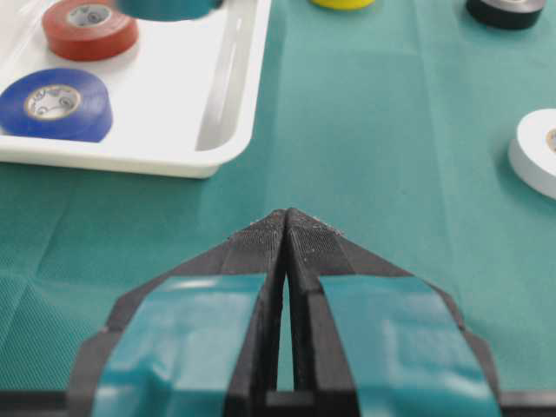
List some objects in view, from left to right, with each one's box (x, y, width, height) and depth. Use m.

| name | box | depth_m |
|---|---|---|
| blue tape roll | [0, 69, 113, 73] | 0.340 |
| white plastic tray | [0, 0, 271, 178] | 0.377 |
| teal object | [0, 0, 556, 390] | 0.376 |
| red tape roll | [43, 0, 95, 61] | 0.391 |
| teal object | [92, 275, 173, 142] | 0.062 |
| teal object | [321, 275, 179, 142] | 0.061 |
| white tape roll | [509, 109, 47, 90] | 0.342 |

